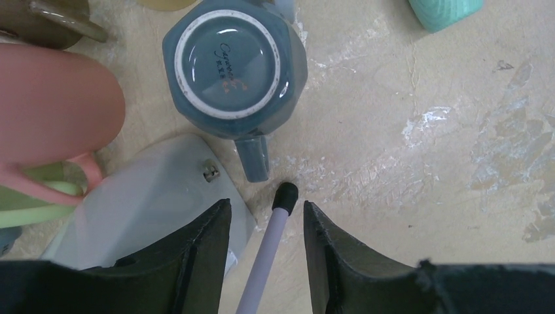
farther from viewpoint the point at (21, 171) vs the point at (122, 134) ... the point at (122, 134)
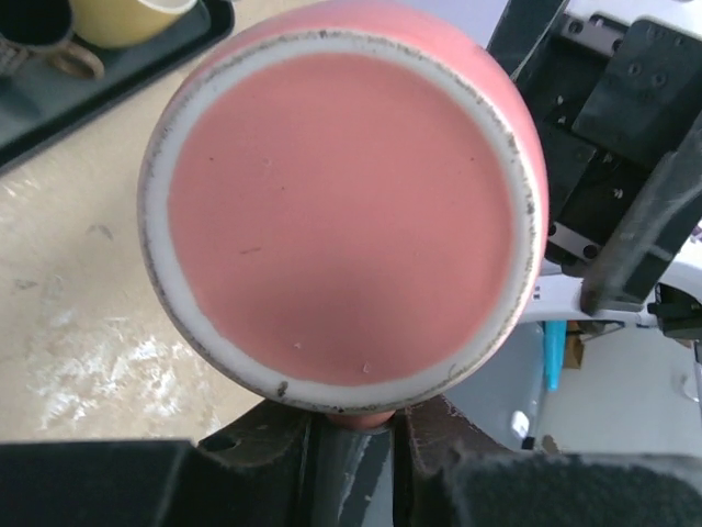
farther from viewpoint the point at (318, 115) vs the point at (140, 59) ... the point at (140, 59)
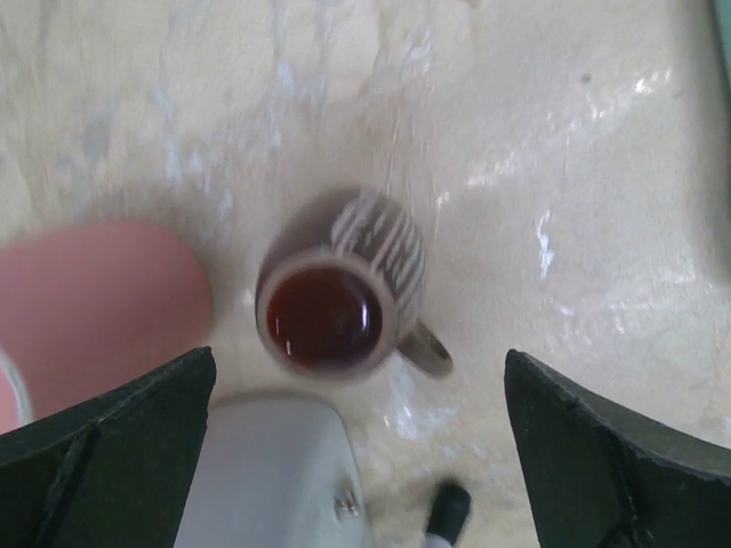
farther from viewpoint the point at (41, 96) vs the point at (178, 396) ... the point at (41, 96)
